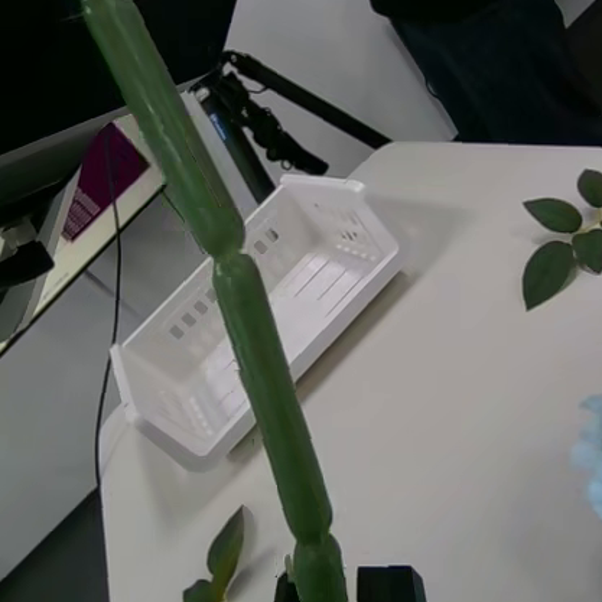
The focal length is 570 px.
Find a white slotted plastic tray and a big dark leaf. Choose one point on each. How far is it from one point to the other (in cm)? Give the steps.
White slotted plastic tray: pixel (316, 257), depth ~ 84.6 cm
Big dark leaf: pixel (547, 269), depth ~ 52.0 cm
Difference in the image plane ~ 22.8 cm
Depth difference = 84.6 - 52.0 = 32.6 cm
Distance = sqrt(difference in the image plane**2 + depth difference**2) = sqrt(22.8**2 + 32.6**2) = 39.8 cm
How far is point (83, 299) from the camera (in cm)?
219.8
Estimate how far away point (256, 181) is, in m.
1.198
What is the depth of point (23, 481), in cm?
231.5
